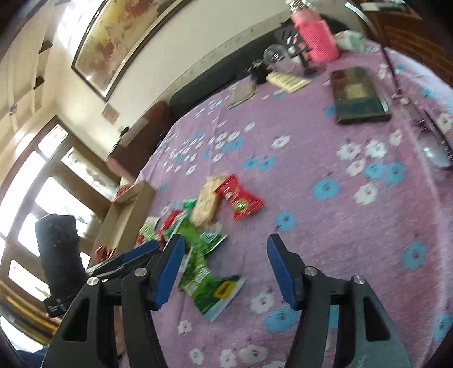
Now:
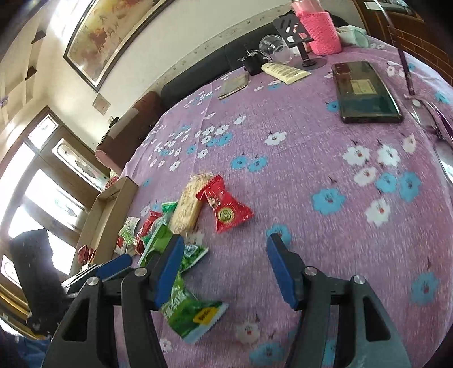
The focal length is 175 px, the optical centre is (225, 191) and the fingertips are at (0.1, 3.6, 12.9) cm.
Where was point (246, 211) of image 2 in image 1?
[258, 202]
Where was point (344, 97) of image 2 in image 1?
[339, 101]
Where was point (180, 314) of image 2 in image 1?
[203, 288]
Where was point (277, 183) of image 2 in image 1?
[283, 178]
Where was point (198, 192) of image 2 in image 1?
[215, 189]
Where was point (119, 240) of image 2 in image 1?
[139, 237]
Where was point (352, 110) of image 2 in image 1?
[346, 113]
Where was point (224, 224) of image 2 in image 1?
[240, 213]
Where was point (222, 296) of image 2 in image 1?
[239, 273]
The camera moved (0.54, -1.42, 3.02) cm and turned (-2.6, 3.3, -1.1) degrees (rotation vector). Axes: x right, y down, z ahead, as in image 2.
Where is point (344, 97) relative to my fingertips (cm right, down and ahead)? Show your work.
In image 1: (339, 101)
Lens distortion: large, but it has little effect on this depth
With the camera's turn undone = (339, 101) rotated by (2.6, -3.3, 1.1) degrees = (329, 96)
Shift in x = 329 - 344 = -15 px
Pixels from centre = 329 - 225 = 104 px
Depth = (focal length × move right - pixels from centre × move ahead) / shift = (175 × 0.54 - 104 × 3.02) / (-15) = (94.5 - 314.08) / (-15) = -219.58 / (-15) = 14.6 cm
Right of the camera ≈ 13.9 cm
Down from the camera ≈ -11.0 cm
Offset = (right, down, depth) - fingertips = (13.9, -11.0, 14.6) - (0.1, 3.6, 12.9) = (13.8, -14.6, 1.7) cm
Between the fingers? no
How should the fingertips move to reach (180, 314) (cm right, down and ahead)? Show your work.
In image 1: (203, 288)
Lens distortion: too large to triangulate
Depth by eye ≈ 9.8 cm
Right of the camera ≈ -3.3 cm
Down from the camera ≈ 8.8 cm
Offset = (right, down, depth) - fingertips = (-3.3, 8.8, 9.8) - (0.1, 3.6, 12.9) = (-3.4, 5.2, -3.1) cm
Between the fingers? no
